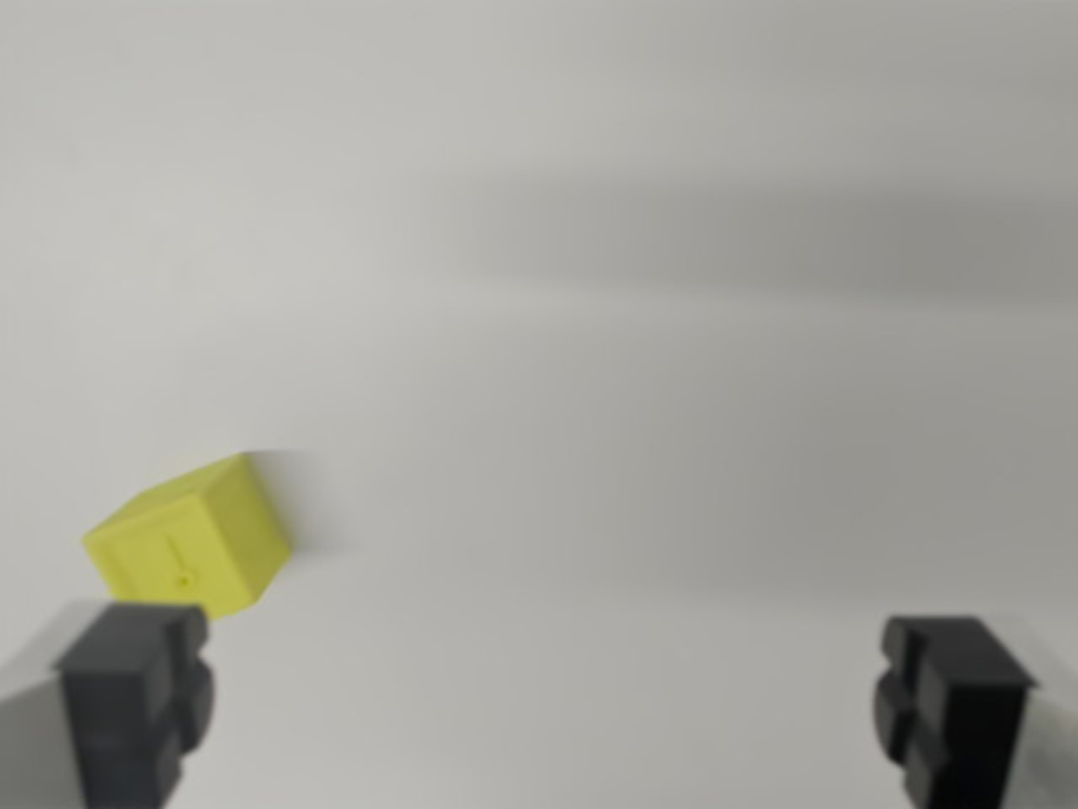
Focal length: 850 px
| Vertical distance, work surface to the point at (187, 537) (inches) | 2 |
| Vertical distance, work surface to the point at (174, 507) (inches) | 2 |
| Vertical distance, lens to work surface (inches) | 15 |
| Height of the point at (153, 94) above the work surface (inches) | 0 |
